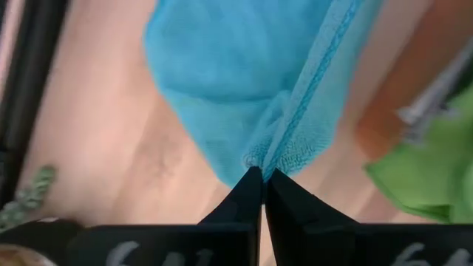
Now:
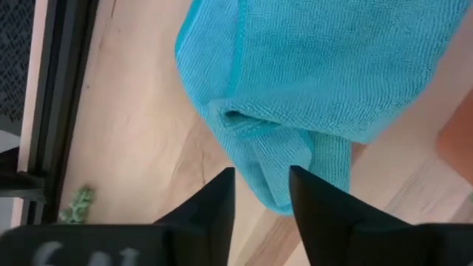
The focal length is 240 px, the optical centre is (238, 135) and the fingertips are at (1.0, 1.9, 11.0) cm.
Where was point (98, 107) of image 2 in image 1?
[66, 91]
